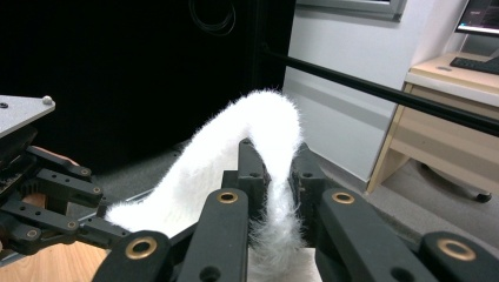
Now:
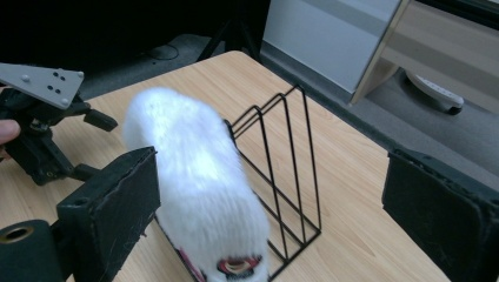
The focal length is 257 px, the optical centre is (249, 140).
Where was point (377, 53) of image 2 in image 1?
[385, 144]
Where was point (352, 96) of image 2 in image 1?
[367, 185]
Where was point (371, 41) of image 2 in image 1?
[378, 134]
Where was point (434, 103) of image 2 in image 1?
[459, 190]
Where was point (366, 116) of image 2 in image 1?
[385, 206]
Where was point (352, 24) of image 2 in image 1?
[357, 118]
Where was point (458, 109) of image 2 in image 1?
[487, 197]
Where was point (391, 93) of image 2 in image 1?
[409, 179]
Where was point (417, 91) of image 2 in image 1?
[437, 175]
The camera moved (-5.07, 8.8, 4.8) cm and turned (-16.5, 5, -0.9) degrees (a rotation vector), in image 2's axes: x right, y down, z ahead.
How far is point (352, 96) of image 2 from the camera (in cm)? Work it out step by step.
In image 1: (367, 185)
Lens distortion: small
Without the rotation = (367, 185) rotated by (16.5, -5, 0.9) degrees = (340, 112)
Disparity in y = 112 - 96 = 16 px
Pixels from centre = 112 - 140 = -28 px
Depth = (focal length × move down - pixels from centre × move ahead) / disparity = (257 × 8.8 - (-28) × 4.8) / 16 = (2261.6 - (-134.4)) / 16 = 2396 / 16 = 149.8 cm
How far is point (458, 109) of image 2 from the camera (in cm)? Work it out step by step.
In image 1: (487, 197)
Lens distortion: small
Without the rotation = (487, 197) rotated by (16.5, -5, 0.9) degrees = (444, 124)
Disparity in y = 124 - 109 = 15 px
Pixels from centre = 124 - 140 = -16 px
Depth = (focal length × move down - pixels from centre × move ahead) / disparity = (257 × 8.8 - (-16) × 4.8) / 15 = (2261.6 - (-76.8)) / 15 = 2338.4 / 15 = 155.9 cm
